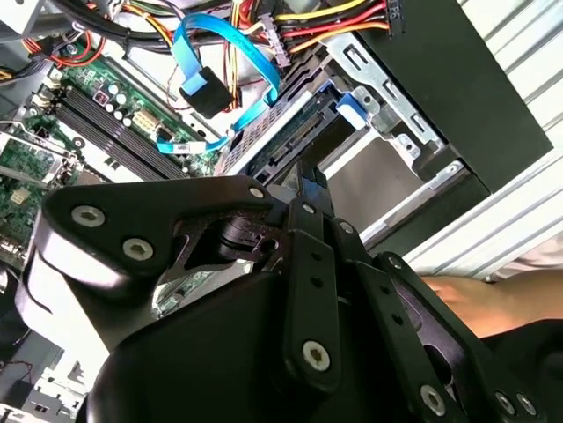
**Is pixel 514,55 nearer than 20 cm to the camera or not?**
No

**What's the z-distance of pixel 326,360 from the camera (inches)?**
2.6 in

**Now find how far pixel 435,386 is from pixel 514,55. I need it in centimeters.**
35.3 cm

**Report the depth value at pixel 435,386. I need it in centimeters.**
7.2 cm

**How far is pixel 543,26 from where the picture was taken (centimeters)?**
30.3 cm

